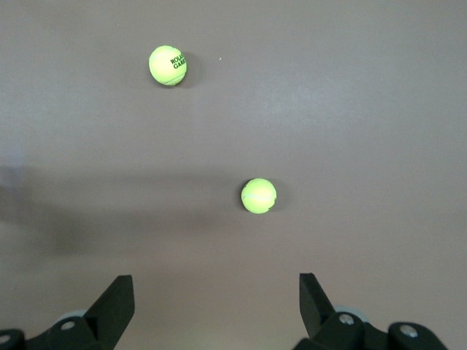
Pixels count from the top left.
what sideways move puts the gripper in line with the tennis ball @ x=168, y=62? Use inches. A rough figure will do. Centering the tool tip on the tennis ball @ x=168, y=62 calls for a sideways translation of 4 inches to the left.
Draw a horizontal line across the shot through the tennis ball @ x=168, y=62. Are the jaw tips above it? No.
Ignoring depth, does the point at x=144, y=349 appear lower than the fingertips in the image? Yes.
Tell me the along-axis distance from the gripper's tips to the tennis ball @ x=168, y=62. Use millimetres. Counting only the direction the gripper points, the tennis ball @ x=168, y=62 is ahead of the jaw tips by 360 millimetres.
